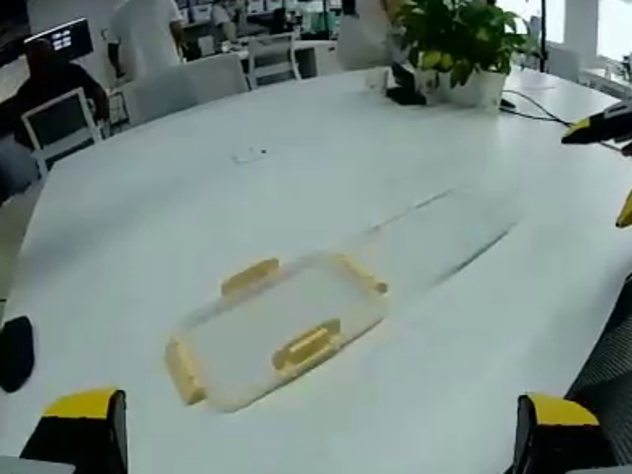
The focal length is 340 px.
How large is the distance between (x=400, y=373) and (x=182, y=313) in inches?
8.23

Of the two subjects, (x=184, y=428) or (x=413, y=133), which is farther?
(x=413, y=133)

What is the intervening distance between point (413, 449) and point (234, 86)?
4.065 feet

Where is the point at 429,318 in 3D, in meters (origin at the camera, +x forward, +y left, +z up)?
(0.282, -0.099, -0.071)

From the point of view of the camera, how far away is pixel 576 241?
1.115ft

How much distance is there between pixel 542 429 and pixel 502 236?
1.119 ft

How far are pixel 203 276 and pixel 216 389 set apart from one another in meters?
0.14

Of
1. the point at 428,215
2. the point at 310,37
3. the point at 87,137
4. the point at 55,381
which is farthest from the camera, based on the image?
the point at 310,37

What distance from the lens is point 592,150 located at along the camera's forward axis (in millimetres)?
568

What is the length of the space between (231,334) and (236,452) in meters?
0.11

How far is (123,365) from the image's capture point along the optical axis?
0.26 metres

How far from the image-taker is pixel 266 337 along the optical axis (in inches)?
11.08

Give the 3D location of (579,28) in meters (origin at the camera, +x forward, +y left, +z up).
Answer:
(3.141, -3.835, 3.079)

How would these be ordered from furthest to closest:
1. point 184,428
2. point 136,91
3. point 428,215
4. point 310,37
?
point 310,37 > point 136,91 > point 428,215 > point 184,428

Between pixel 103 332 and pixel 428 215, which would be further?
pixel 428 215

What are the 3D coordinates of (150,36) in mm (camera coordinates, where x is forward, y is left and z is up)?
(2065, 1276, 1535)

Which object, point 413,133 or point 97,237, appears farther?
point 413,133

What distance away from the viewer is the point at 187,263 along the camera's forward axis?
374 mm

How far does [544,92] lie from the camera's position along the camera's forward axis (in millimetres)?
1011

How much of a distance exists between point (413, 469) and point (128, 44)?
293.2 cm

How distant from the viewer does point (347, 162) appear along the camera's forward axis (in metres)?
0.55

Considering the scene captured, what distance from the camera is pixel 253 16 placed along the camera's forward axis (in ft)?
16.25

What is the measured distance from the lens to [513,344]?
246mm
